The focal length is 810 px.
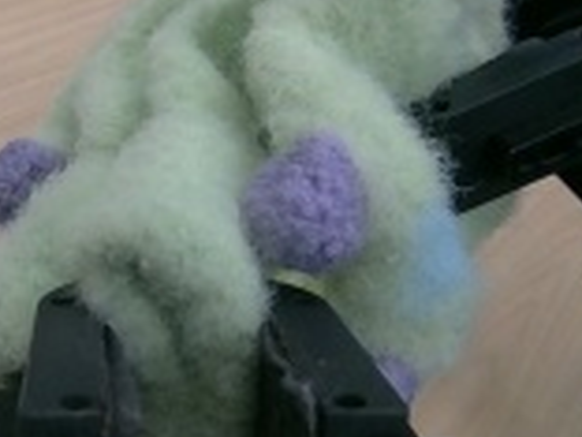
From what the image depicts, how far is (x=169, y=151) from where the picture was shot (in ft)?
0.32

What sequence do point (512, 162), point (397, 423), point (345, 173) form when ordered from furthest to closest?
point (512, 162), point (345, 173), point (397, 423)

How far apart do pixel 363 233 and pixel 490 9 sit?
0.05m

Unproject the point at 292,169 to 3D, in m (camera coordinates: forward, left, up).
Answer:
(0.114, 0.000, 0.006)

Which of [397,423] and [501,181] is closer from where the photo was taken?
[397,423]

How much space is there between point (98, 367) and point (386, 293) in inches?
2.20

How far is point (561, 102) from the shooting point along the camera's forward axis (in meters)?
0.15

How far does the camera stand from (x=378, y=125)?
122 millimetres

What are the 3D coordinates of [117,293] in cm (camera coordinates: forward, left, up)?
(9.1, 2.0, -0.8)

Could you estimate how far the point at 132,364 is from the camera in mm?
92

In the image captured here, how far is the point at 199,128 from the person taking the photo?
10.6cm

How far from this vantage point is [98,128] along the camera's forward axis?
0.360ft

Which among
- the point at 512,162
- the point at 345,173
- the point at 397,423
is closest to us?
the point at 397,423

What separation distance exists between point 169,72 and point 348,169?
0.093 ft

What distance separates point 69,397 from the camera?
0.235 feet

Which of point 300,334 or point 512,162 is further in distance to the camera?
point 512,162

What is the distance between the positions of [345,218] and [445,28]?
0.142 feet

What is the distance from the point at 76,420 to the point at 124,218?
2.7cm

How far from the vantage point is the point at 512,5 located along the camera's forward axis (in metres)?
0.18

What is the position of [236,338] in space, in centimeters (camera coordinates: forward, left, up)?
(9.0, 0.6, -1.3)

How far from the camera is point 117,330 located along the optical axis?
3.58 inches

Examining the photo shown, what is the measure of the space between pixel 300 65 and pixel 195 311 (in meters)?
0.05

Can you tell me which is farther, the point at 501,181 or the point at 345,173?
the point at 501,181
